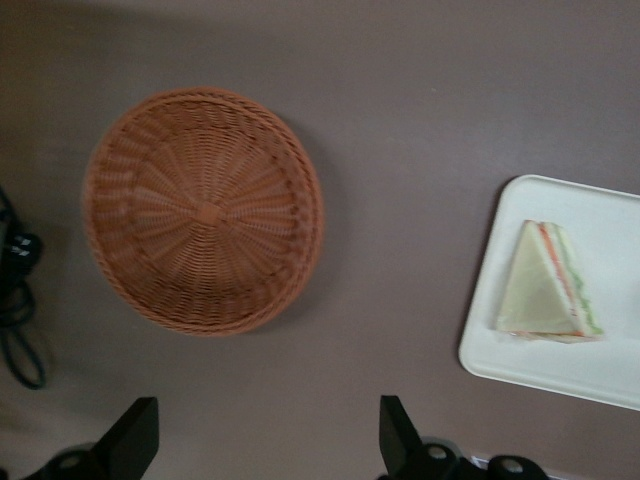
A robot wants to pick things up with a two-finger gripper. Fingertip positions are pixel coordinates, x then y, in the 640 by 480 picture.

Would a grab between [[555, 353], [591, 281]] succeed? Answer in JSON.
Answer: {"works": true}

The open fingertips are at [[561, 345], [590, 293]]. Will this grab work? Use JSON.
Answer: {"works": true}

